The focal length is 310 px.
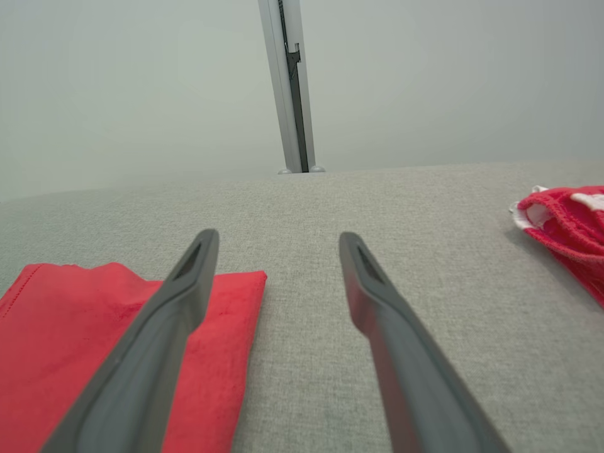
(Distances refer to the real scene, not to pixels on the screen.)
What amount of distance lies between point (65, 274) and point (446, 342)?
10.46 inches

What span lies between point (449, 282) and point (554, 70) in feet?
1.944

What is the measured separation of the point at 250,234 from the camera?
29.6 cm

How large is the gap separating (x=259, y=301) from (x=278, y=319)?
0.019 meters

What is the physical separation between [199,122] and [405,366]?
0.737 meters

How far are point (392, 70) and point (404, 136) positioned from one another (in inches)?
5.39

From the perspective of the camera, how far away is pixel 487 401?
155mm

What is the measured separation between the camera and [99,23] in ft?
1.983

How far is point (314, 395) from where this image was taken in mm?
165

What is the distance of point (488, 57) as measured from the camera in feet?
1.873

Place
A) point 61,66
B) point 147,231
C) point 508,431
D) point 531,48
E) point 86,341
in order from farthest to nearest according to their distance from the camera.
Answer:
point 61,66 → point 531,48 → point 147,231 → point 86,341 → point 508,431

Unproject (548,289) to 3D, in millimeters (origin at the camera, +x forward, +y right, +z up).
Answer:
(206, 160, -41)

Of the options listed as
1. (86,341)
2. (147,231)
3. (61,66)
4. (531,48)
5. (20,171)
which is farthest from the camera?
(20,171)

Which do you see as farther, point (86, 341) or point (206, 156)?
point (206, 156)

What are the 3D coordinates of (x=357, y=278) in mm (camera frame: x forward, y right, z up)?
(86, 15, -14)

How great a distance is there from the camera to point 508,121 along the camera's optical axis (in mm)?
626

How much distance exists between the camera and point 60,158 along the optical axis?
0.804 meters

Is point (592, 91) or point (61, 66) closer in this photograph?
point (592, 91)

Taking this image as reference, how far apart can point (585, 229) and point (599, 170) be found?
0.617 ft

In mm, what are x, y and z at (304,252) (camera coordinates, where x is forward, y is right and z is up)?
(262, 2, -22)

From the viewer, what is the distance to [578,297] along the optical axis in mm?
198

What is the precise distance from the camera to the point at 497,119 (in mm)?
627

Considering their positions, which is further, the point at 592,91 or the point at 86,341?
the point at 592,91
